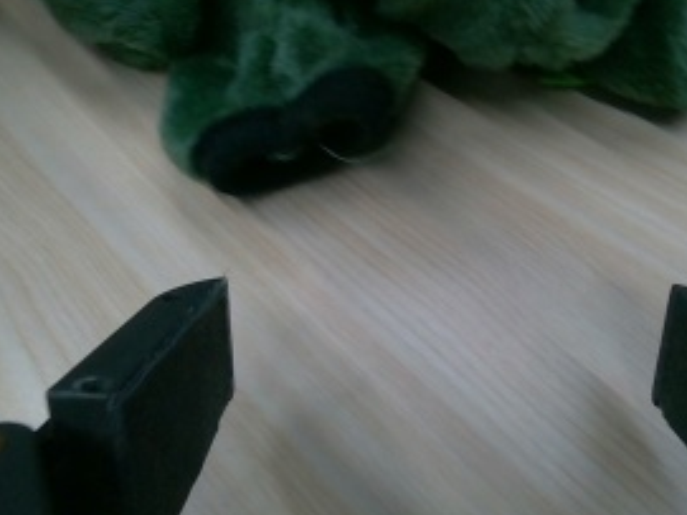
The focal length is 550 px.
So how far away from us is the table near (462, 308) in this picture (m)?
It's about 0.123 m away.
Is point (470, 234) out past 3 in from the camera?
yes
